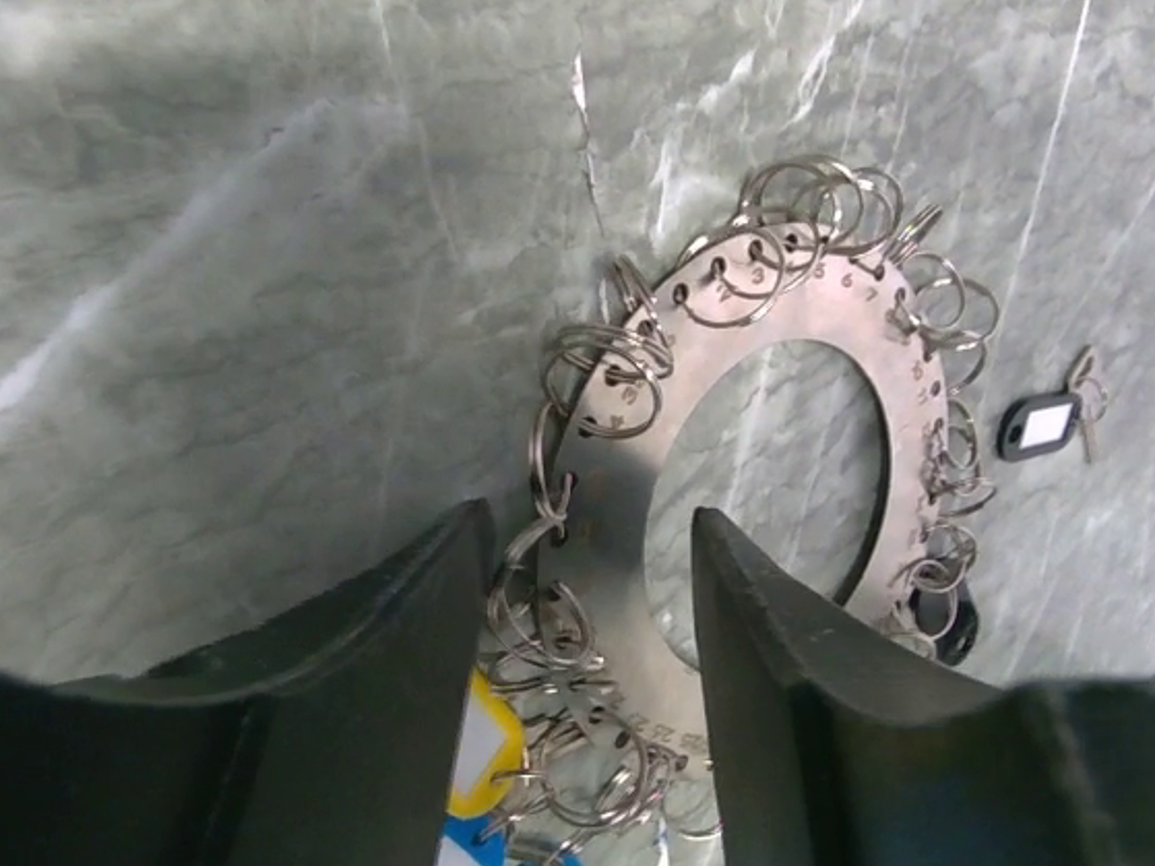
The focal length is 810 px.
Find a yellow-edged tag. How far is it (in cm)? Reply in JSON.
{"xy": [488, 751], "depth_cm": 16.0}
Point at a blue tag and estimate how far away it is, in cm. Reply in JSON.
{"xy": [470, 858], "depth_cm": 16.1}
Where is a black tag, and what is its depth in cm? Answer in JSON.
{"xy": [1040, 424], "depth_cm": 27.6}
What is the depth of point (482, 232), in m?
0.141
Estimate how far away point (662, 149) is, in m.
0.160
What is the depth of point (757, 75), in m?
0.171
